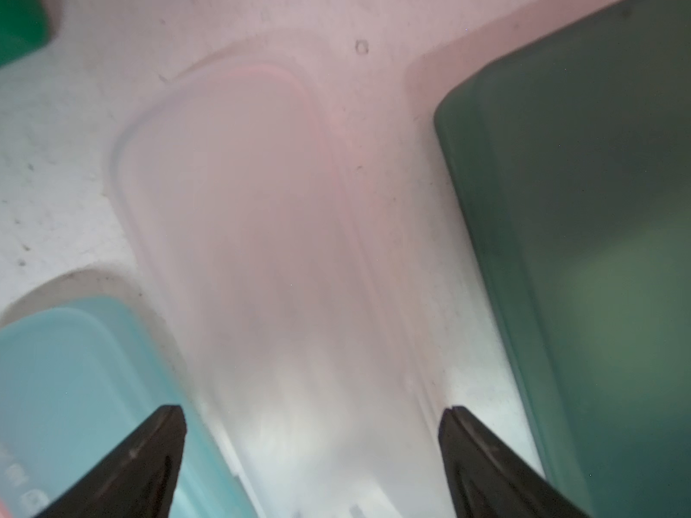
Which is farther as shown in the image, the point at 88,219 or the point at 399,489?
the point at 399,489

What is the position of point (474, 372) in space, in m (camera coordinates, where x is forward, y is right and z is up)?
(0.124, 0.053, -0.044)

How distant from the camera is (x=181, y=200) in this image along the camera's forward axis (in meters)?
0.10

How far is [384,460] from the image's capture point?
0.13 m

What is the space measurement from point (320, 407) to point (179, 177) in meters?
0.10

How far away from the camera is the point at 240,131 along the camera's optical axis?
10.3 cm

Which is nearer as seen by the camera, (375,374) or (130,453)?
(130,453)

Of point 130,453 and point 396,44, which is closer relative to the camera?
point 130,453

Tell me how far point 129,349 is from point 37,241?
2.10 inches

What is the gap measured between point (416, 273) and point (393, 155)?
4.3cm

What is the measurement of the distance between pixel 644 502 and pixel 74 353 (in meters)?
0.22

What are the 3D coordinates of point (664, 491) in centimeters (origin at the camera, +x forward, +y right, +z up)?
(11.9, 11.9, -8.1)

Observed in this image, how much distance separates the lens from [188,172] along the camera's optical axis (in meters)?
0.10

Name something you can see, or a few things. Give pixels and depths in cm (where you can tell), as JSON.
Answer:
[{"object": "clear pencil case", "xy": [258, 225]}, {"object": "teal case", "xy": [51, 381], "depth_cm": 9.8}]

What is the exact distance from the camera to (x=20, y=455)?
0.331 feet

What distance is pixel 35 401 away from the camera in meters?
0.10

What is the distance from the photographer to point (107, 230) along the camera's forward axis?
105 millimetres

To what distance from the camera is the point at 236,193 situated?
4.20 inches
